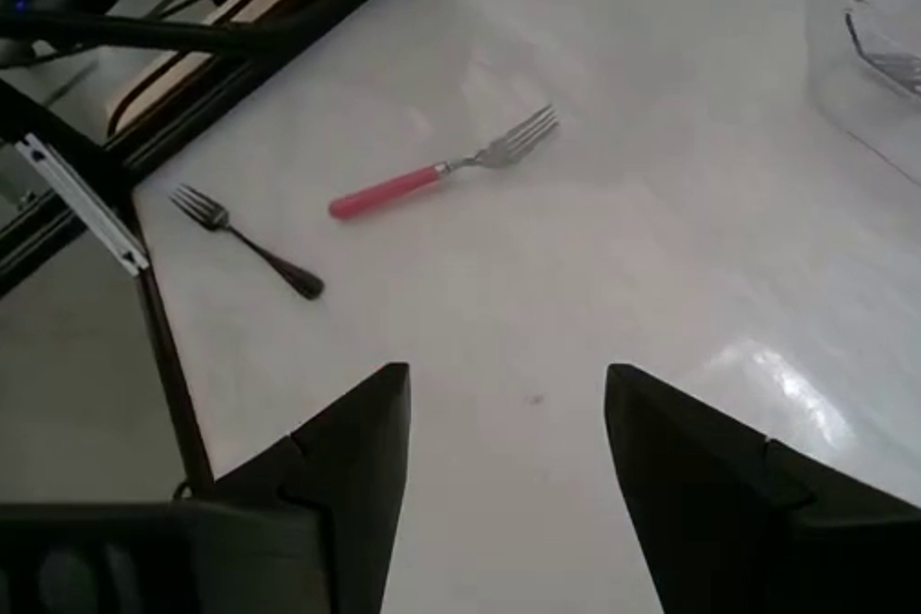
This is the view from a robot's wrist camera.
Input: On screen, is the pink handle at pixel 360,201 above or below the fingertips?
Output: above
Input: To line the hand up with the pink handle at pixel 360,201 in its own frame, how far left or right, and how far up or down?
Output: 9 centimeters left / 5 centimeters down
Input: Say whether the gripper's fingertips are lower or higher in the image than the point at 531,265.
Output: lower
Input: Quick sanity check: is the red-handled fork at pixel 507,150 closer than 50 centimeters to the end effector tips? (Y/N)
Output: Y
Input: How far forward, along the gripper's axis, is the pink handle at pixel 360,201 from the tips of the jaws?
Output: around 38 centimeters
